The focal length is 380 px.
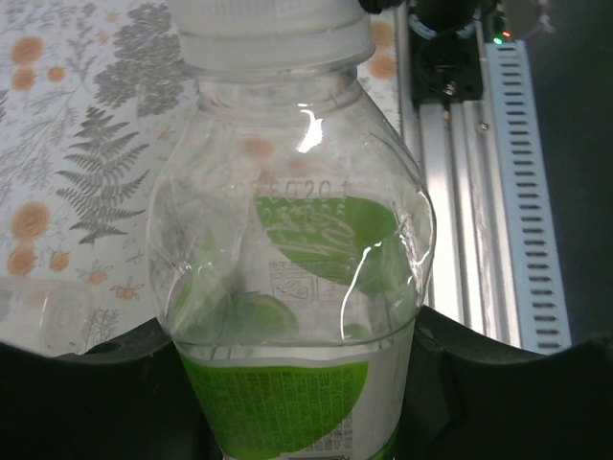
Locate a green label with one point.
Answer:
(278, 407)

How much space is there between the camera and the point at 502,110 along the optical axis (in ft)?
1.218

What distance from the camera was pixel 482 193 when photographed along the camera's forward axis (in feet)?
1.147

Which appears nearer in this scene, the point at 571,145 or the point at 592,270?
the point at 592,270

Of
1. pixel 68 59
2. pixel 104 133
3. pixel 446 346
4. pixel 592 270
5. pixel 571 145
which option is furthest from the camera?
pixel 68 59

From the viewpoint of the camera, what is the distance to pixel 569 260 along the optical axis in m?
0.328

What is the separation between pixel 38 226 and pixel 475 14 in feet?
1.618

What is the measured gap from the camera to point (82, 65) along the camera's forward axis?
42.5 cm

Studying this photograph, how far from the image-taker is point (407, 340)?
0.082 metres

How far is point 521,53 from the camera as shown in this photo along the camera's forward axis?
38.7cm

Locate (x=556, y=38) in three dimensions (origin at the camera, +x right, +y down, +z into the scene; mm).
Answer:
(267, -202, 390)

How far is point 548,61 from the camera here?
383mm

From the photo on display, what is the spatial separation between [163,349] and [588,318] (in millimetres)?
364

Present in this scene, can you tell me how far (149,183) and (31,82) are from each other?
20.2 cm

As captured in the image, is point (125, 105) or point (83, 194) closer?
point (83, 194)

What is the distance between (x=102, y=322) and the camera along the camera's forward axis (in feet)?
1.124

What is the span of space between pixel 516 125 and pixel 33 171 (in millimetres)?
497

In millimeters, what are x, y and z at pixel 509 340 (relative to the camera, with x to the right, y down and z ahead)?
(174, 93, 314)
